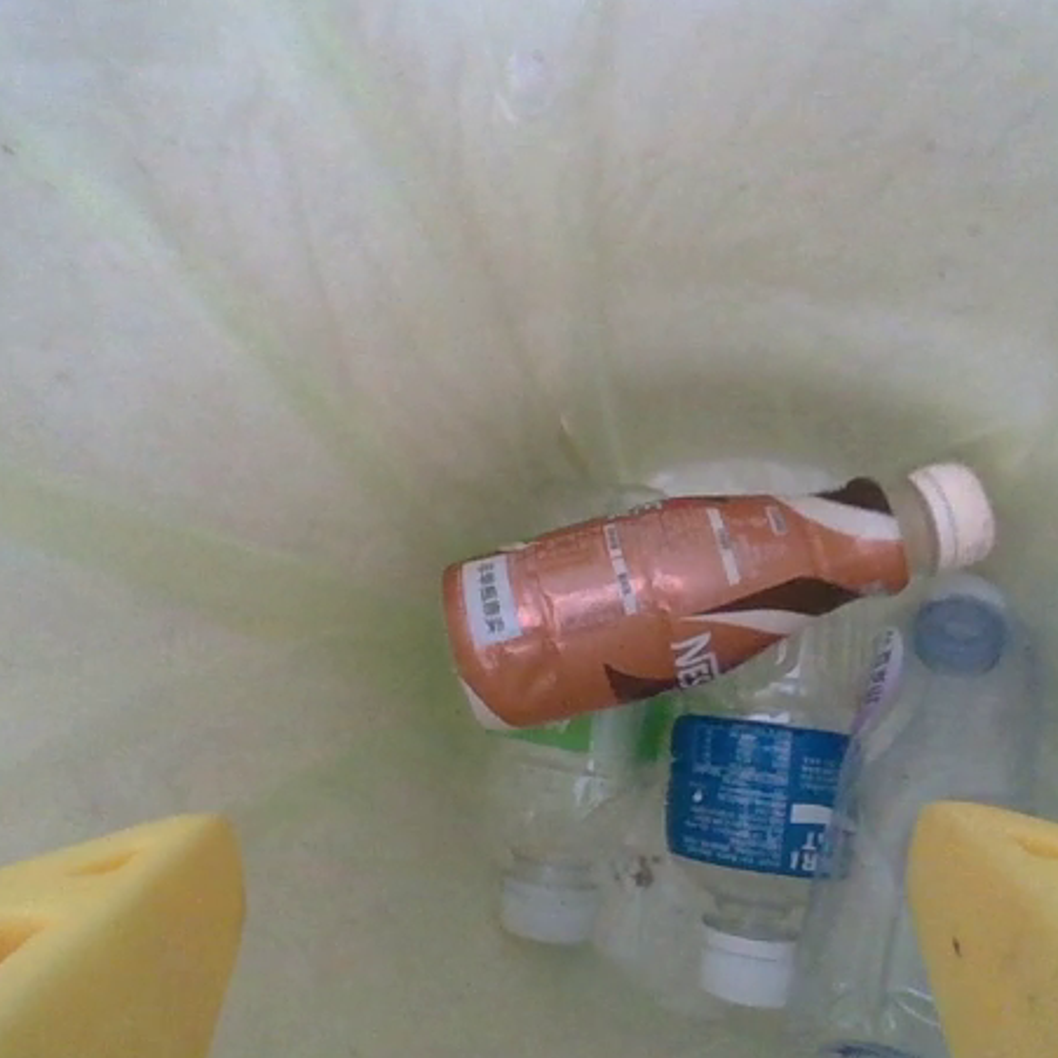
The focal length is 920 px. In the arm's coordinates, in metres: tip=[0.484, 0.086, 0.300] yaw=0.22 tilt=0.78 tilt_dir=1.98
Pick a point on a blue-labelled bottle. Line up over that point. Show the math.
Blue-labelled bottle: pixel (761, 798)
Going straight down, the gripper lands at: (696, 819)
Offset right in the image ≈ 0.022 m
Offset up in the image ≈ 0.006 m
Image right, in the arm's axes = (cos(yaw), sin(yaw)) = (cos(0.22), sin(0.22)) = (0.976, 0.218)
Image up, in the arm's axes = (-sin(yaw), cos(yaw)) = (-0.218, 0.976)
Move = offset right × image right + offset up × image up = 0.022 × (0.976, 0.218) + 0.006 × (-0.218, 0.976) = (0.020, 0.011) m
Goal = tip + move = (0.484, 0.086) + (0.020, 0.011) = (0.504, 0.097) m
Length of the move = √(0.020² + 0.011²) = 0.023 m
Lined up before the move (within 0.02 m)? 0.023 ≥ 0.02, so no
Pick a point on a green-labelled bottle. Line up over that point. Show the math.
Green-labelled bottle: pixel (557, 798)
Going straight down, the gripper lands at: (696, 819)
Offset right in the image ≈ -0.049 m
Offset up in the image ≈ 0.008 m
Image right, in the arm's axes = (cos(yaw), sin(yaw)) = (cos(0.22), sin(0.22)) = (0.976, 0.218)
Image up, in the arm's axes = (-sin(yaw), cos(yaw)) = (-0.218, 0.976)
Move = offset right × image right + offset up × image up = -0.049 × (0.976, 0.218) + 0.008 × (-0.218, 0.976) = (-0.050, -0.003) m
Goal = tip + move = (0.484, 0.086) + (-0.050, -0.003) = (0.434, 0.083) m
Length of the move = √((-0.050)² + (-0.003)²) = 0.050 m
Lined up before the move (within 0.02 m)? 0.050 ≥ 0.02, so no
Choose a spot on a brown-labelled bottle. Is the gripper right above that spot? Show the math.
Brown-labelled bottle: pixel (679, 599)
Going straight down, the gripper lands at: (696, 819)
Offset right in the image ≈ 0.003 m
Offset up in the image ≈ 0.057 m
Image right, in the arm's axes = (cos(yaw), sin(yaw)) = (cos(0.22), sin(0.22)) = (0.976, 0.218)
Image up, in the arm's axes = (-sin(yaw), cos(yaw)) = (-0.218, 0.976)
Move = offset right × image right + offset up × image up = 0.003 × (0.976, 0.218) + 0.057 × (-0.218, 0.976) = (-0.009, 0.056) m
Goal = tip + move = (0.484, 0.086) + (-0.009, 0.056) = (0.475, 0.142) m
Length of the move = √((-0.009)² + 0.056²) = 0.057 m
Lined up (within 0.02 m)? 0.057 ≥ 0.02, so no
